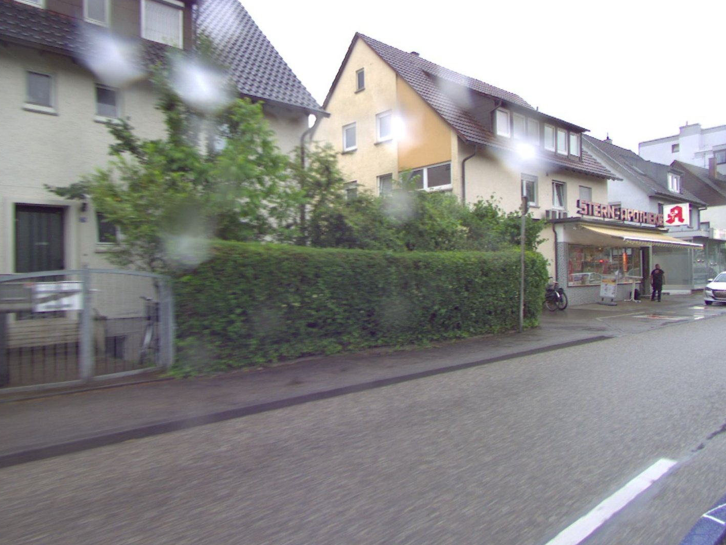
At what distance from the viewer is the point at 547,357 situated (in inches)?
355

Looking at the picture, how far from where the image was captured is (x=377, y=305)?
8738mm

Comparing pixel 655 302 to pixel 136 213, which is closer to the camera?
pixel 136 213

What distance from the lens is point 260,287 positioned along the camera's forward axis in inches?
277

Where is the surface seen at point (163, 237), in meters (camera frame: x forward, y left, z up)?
(7.21, 2.95, 0.50)

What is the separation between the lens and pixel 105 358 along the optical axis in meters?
10.5

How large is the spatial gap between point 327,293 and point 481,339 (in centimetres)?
422

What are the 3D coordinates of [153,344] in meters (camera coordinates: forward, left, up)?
(6.30, 2.70, -0.89)

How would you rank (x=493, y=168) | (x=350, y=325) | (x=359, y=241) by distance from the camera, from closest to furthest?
(x=350, y=325) → (x=359, y=241) → (x=493, y=168)

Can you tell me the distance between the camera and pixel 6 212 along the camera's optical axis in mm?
9068

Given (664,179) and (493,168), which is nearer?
(493,168)

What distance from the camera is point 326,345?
8.15m

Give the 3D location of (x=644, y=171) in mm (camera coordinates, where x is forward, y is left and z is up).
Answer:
(34636, -18053, 6292)

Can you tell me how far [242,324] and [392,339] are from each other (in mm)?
3184

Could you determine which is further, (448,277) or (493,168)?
(493,168)

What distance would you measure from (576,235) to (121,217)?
1873 centimetres

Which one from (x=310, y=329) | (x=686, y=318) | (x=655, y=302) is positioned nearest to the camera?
(x=310, y=329)

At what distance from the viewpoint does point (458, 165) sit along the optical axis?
1923 cm

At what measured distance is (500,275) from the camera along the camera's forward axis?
11.1 meters

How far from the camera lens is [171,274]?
6512mm

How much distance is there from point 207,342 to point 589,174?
24764mm

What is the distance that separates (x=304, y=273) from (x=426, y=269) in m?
2.75

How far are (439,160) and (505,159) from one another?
331 centimetres
